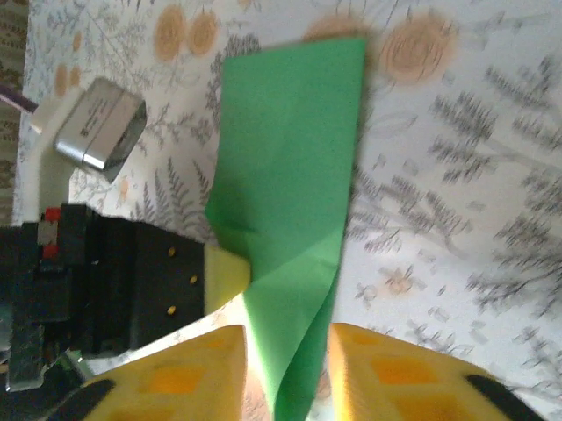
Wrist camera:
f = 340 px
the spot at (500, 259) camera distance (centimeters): 12
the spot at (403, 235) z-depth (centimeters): 14
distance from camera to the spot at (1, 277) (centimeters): 14
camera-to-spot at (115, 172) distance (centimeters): 18
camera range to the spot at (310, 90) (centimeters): 17
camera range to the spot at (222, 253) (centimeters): 18
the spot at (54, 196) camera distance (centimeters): 15
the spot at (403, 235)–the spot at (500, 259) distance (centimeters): 4
